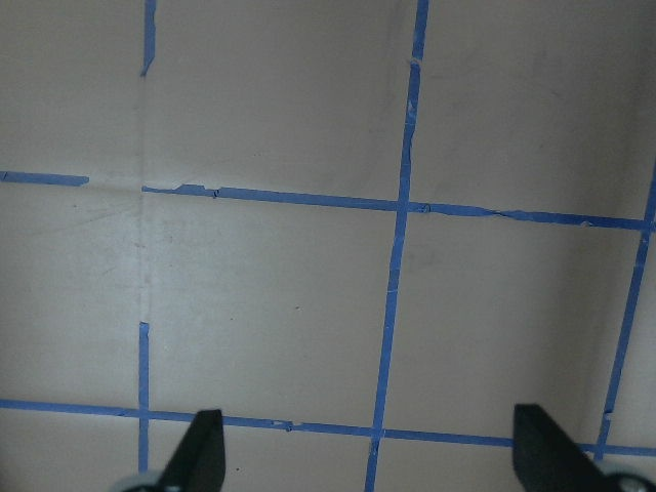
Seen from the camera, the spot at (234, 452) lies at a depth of 50.7 cm.
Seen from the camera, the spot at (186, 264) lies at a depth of 46.9 cm.
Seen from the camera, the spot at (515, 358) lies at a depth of 48.4 cm.
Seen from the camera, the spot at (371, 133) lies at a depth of 44.3 cm.
